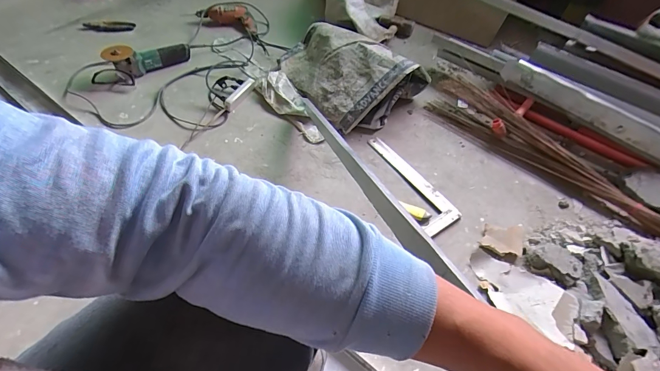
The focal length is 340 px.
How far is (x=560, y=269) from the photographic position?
2.455 feet

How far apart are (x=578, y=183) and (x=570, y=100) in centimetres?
26.2

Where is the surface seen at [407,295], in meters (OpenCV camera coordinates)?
(0.047, 0.066, 0.204)

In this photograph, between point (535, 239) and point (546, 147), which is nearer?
point (535, 239)

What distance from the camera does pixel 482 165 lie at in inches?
38.72

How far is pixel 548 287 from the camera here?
715 millimetres

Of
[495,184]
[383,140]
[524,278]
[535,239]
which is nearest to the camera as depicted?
[524,278]

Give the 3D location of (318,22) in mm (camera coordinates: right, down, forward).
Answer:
(-44, -642, 1330)

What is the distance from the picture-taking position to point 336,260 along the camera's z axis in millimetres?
204

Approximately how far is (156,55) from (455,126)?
3.482ft

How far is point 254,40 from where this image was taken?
4.498 ft

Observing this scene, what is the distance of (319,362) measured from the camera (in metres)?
0.601

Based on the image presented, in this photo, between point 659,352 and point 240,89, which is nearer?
point 659,352

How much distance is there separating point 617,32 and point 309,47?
3.544 feet

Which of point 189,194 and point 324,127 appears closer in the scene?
point 189,194

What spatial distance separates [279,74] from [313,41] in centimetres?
17.1

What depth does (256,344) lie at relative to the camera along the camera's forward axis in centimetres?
25.1

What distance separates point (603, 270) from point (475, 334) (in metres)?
0.780

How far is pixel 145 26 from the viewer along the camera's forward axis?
1.407 metres

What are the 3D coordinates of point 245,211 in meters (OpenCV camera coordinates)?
(-0.050, 0.015, 0.200)

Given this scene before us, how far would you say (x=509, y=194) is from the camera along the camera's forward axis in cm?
91.5

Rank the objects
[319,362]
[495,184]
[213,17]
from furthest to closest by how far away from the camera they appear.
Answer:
1. [213,17]
2. [495,184]
3. [319,362]

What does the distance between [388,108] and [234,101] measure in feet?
1.619
